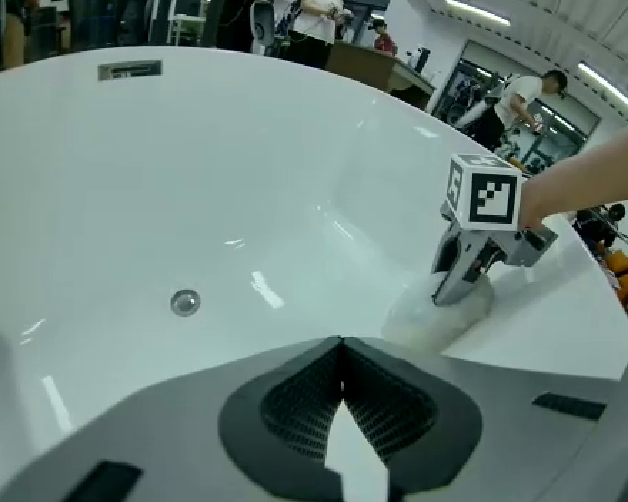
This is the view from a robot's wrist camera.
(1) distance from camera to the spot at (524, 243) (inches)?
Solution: The camera is 7.4in from the spot at (524, 243).
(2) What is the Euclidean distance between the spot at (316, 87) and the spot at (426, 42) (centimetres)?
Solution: That's roughly 603.6cm.
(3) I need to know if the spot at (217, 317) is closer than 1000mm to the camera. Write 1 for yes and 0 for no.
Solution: 1
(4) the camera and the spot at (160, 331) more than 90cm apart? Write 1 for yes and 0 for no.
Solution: 0
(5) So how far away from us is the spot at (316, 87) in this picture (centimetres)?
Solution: Close to 49.3cm.
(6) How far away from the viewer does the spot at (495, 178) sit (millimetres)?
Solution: That's 168mm.
